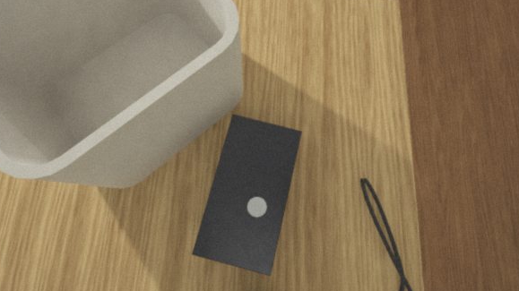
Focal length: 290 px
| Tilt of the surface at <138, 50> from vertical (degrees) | 90 degrees |
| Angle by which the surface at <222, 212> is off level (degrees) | 0 degrees |
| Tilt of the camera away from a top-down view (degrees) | 11 degrees |
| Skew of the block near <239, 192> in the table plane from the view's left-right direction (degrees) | 76 degrees |
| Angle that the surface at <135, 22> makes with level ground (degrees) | 89 degrees |
